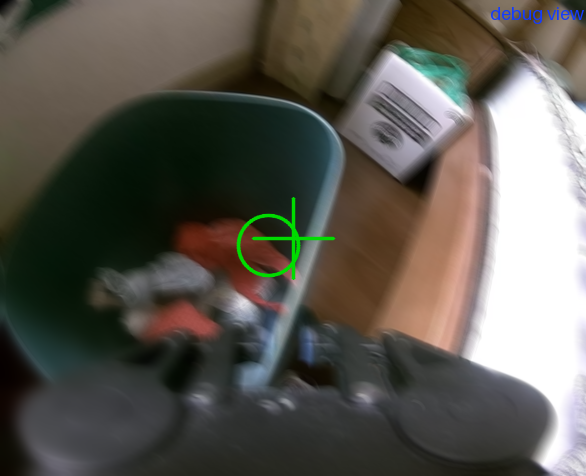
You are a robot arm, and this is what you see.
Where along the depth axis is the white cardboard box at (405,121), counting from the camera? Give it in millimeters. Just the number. 507
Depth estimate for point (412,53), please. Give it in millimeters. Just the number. 416
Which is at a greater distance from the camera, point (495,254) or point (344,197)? point (344,197)
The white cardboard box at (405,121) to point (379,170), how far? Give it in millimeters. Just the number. 149
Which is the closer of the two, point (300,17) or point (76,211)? point (76,211)
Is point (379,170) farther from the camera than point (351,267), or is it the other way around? point (379,170)
